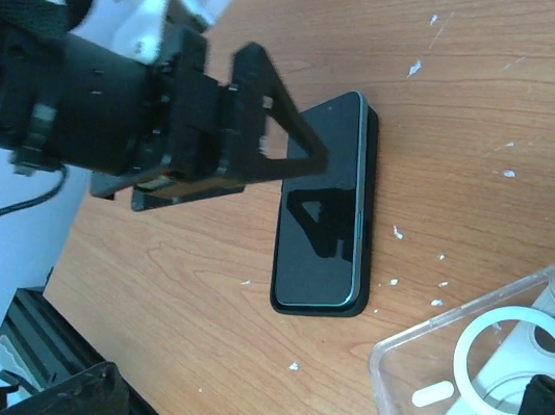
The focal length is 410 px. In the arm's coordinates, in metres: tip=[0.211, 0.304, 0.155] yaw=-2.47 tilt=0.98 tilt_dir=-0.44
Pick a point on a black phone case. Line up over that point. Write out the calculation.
Black phone case: pixel (355, 307)
Spot straight below the gripper: (475, 390)
Gap right in the picture ≈ -0.066 m
Gap up in the picture ≈ 0.050 m
Picture right, in the arm's axes = (cos(yaw), sin(yaw)) = (cos(-2.47), sin(-2.47)) = (-0.783, -0.622)
Picture up, in the arm's axes = (-sin(yaw), cos(yaw)) = (0.622, -0.783)
Move = gap right * picture right + gap up * picture up = -0.066 * (-0.783, -0.622) + 0.050 * (0.622, -0.783) = (0.083, 0.002) m
Goal = tip + move = (0.211, 0.304) + (0.083, 0.002) = (0.294, 0.306) m
Length of the move = sqrt(0.083^2 + 0.002^2) = 0.083 m
Lined up before moving (within 0.02 m)? 0.083 >= 0.02, so no
